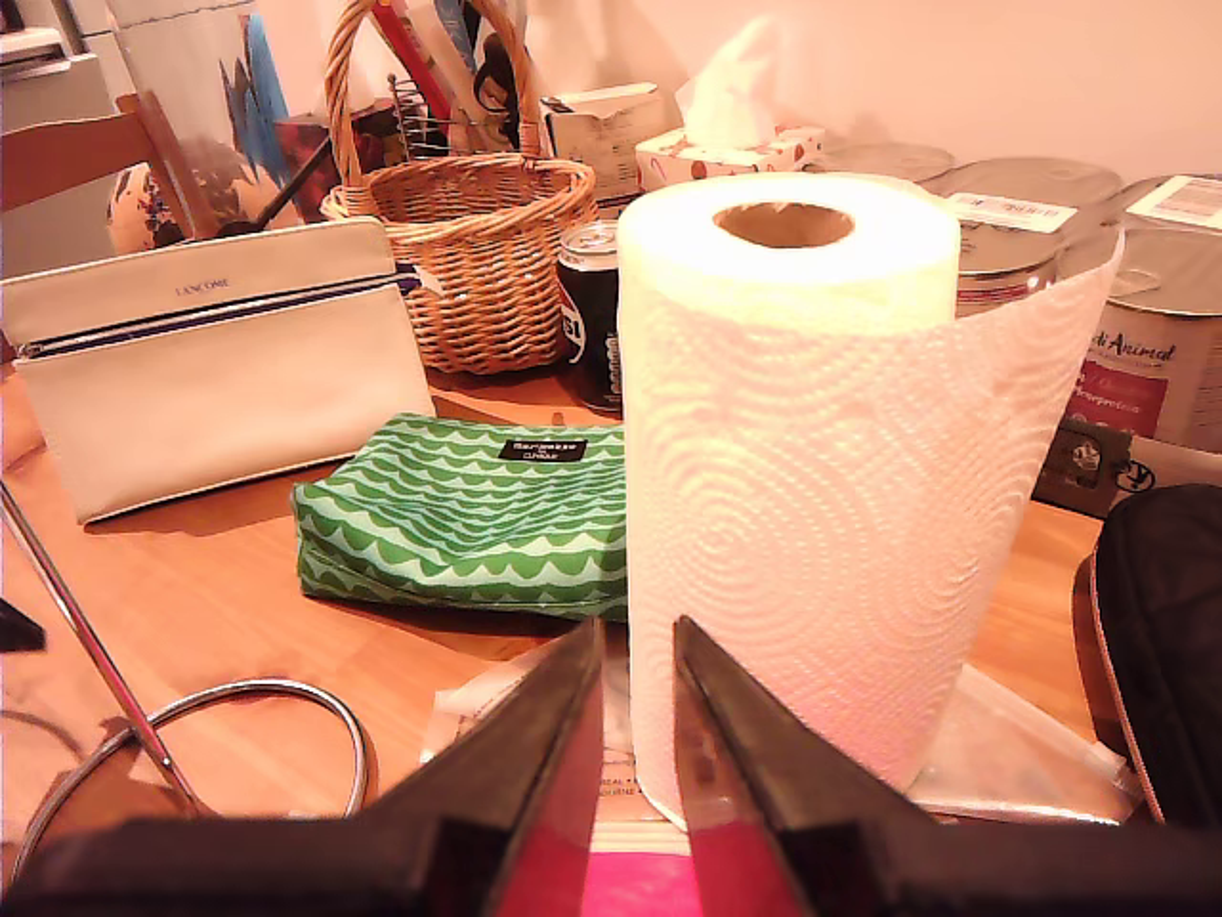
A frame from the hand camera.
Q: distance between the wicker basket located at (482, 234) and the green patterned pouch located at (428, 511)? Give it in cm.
About 20.4 centimeters.
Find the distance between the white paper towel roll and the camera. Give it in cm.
About 20.6 centimeters.
